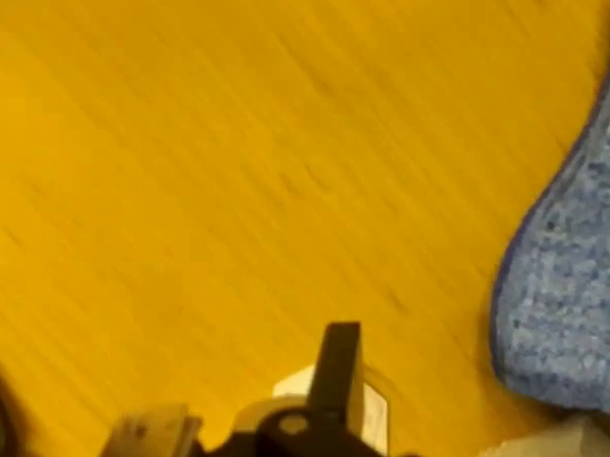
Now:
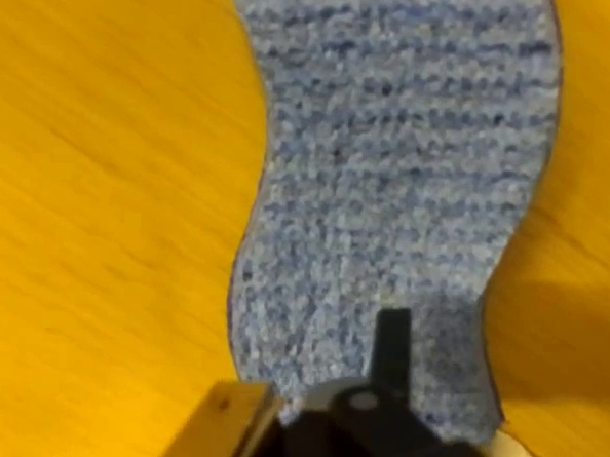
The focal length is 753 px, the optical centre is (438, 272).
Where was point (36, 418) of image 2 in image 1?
[167, 316]
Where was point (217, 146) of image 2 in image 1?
[425, 92]
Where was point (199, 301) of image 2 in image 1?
[359, 237]
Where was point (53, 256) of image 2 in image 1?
[241, 162]
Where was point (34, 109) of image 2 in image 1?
[274, 21]
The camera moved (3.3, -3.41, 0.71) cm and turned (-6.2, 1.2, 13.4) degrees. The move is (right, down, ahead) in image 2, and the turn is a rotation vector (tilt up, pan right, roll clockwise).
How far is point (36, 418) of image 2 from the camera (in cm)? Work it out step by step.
In image 1: (167, 316)
Lens distortion: small
Without the rotation = (167, 316) rotated by (6.2, -1.2, -13.4) degrees = (159, 299)
Shift in x = 159 - 36 = 123 px
Pixels from centre = 159 - 438 = -279 px
Depth = (focal length * move right - pixels from centre * move ahead) / shift = (753 * 3.3 - (-279) * 0.71) / 123 = (2484.9 - (-198.09)) / 123 = 2682.99 / 123 = 21.8 cm
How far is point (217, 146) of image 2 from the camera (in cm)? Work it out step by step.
In image 1: (425, 92)
Lens distortion: small
Without the rotation = (425, 92) rotated by (6.2, -1.2, -13.4) degrees = (356, 14)
Shift in x = 356 - 217 = 139 px
Pixels from centre = 356 - 438 = -82 px
Depth = (focal length * move right - pixels from centre * move ahead) / shift = (753 * 3.3 - (-82) * 0.71) / 139 = (2484.9 - (-58.22)) / 139 = 2543.12 / 139 = 18.3 cm
